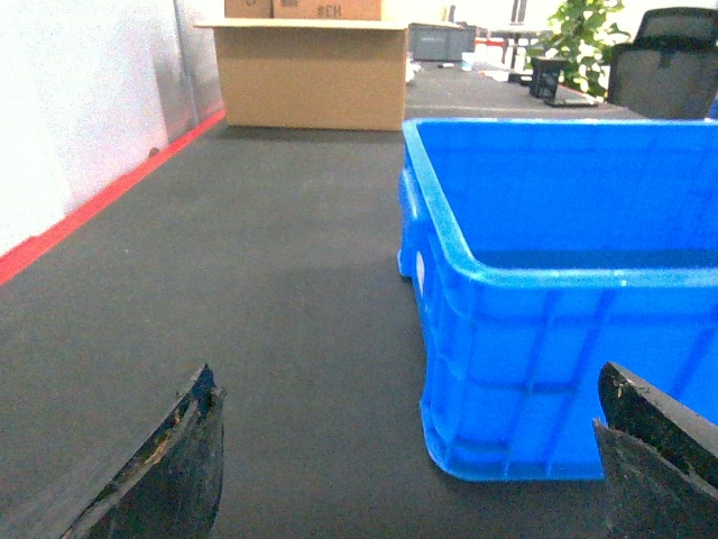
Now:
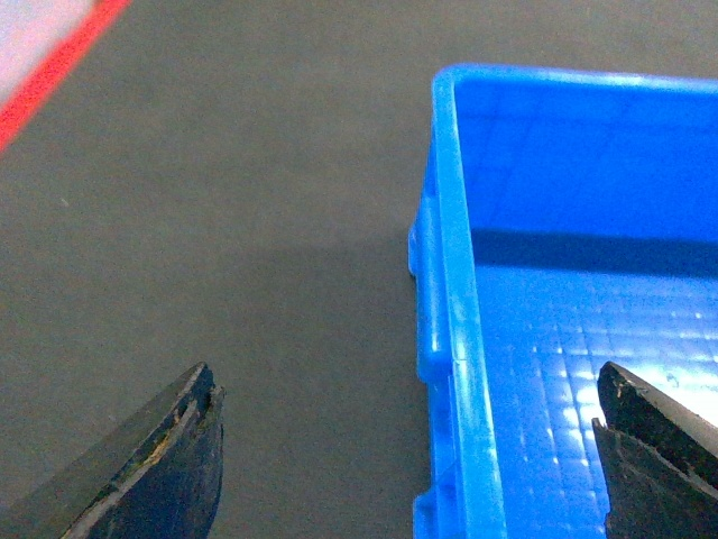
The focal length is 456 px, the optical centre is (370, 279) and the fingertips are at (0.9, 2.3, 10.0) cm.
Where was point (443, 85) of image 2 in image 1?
[411, 126]
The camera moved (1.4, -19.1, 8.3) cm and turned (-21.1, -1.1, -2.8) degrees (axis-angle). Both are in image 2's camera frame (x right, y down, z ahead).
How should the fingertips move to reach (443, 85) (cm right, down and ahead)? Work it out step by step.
In image 1: (411, 126)
Lens distortion: small
With the camera's turn undone = (411, 126) rotated by (21.1, 1.1, 2.8) degrees = (444, -96)
Parallax in y = -96 - 85 = -181 px
Pixels from centre = -96 - 279 = -375 px
Depth = (focal length * move down - pixels from centre * move ahead) / parallax = (456 * (-19.1) - (-375) * 8.3) / (-181) = (-8709.6 - (-3112.5)) / (-181) = -5597.1 / (-181) = 30.9 cm
Right of the camera = (x - centre x) * depth / focal length = (443 - 370) * 30.9 / 456 = 4.9 cm
Down from the camera = (y - centre y) * depth / focal length = (85 - 279) * 30.9 / 456 = -13.1 cm
Offset = (right, down, depth) - fingertips = (4.9, -13.1, 30.9) - (0.9, 2.3, 10.0) = (4.0, -15.4, 20.9) cm
Between the fingers? no
